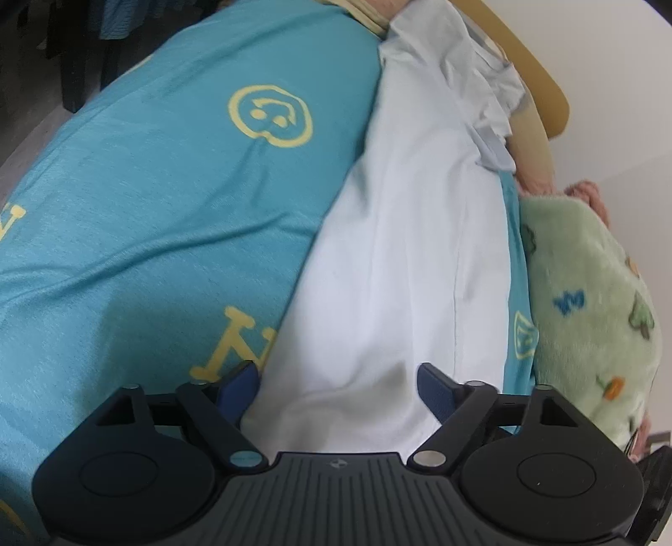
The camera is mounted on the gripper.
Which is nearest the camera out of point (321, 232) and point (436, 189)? Point (321, 232).
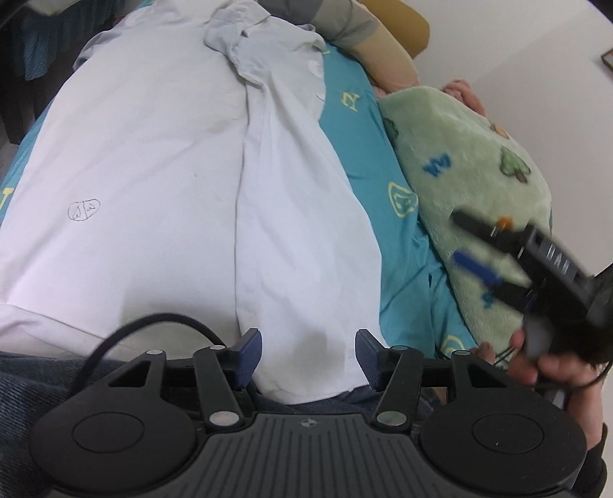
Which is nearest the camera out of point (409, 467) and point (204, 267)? Point (409, 467).
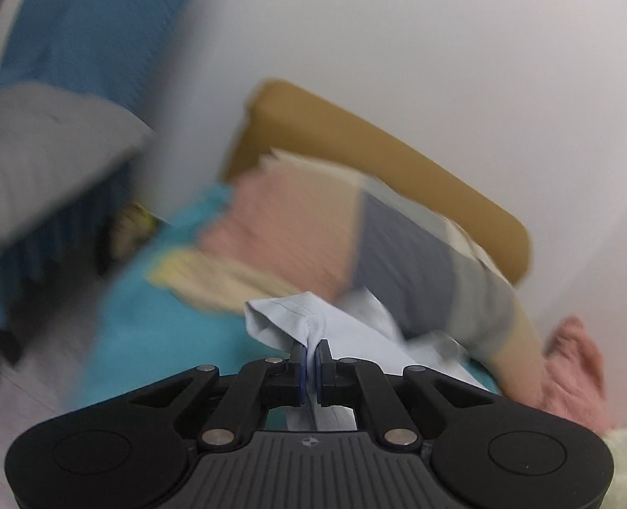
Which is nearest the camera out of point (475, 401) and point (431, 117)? Point (475, 401).
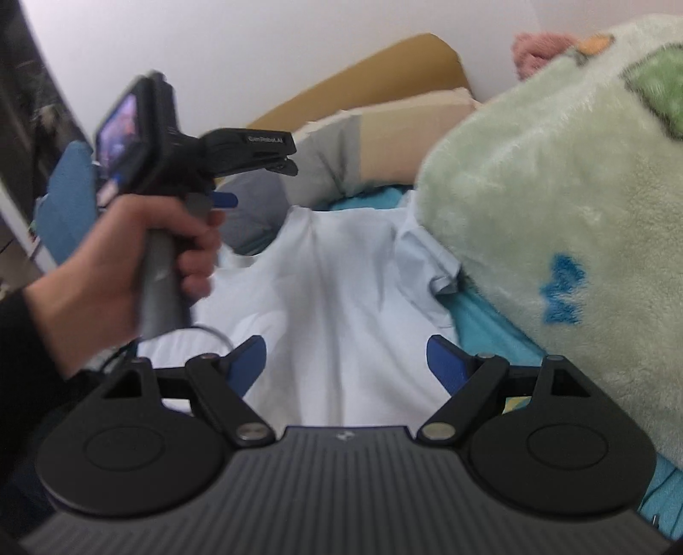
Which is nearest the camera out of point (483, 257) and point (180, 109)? Point (483, 257).
